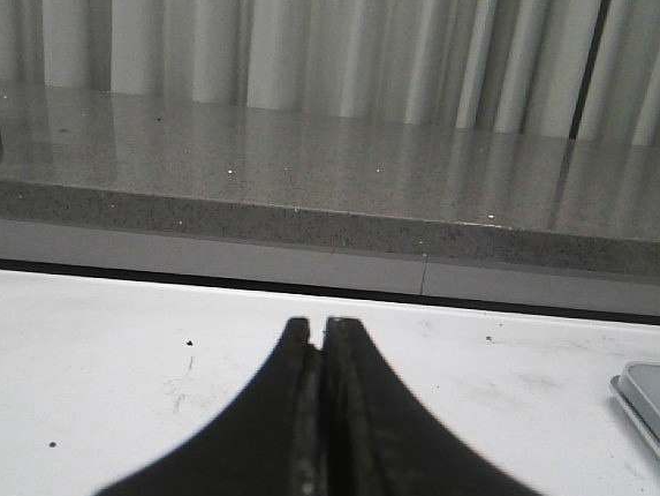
In terms of depth, which comes first from the camera: the spot at pixel (552,83) or the spot at pixel (303,277)? the spot at pixel (303,277)
Tell me the distance from the viewpoint to the spot at pixel (335,470). Measure in inches. 3.4 inches
The spot at pixel (207,405) vs the spot at pixel (498,4), which is nearer the lens? the spot at pixel (207,405)
